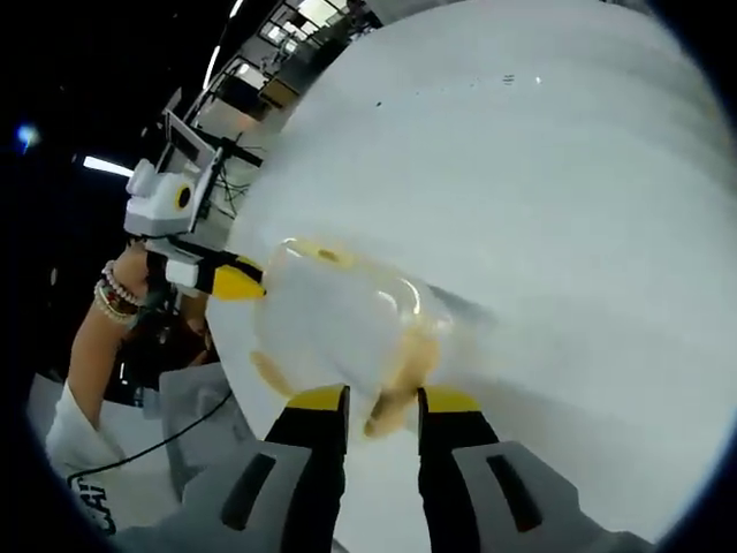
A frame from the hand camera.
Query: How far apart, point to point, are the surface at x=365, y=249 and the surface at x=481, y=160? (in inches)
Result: approx. 5.7 inches
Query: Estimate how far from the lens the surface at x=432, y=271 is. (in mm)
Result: approx. 195 millimetres
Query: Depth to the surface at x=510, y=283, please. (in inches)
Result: approx. 6.0 inches
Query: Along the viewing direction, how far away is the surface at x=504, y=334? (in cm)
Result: approx. 14.7 centimetres
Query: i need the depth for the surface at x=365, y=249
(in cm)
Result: approx. 25.0 centimetres
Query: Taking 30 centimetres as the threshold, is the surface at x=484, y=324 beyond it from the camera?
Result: no
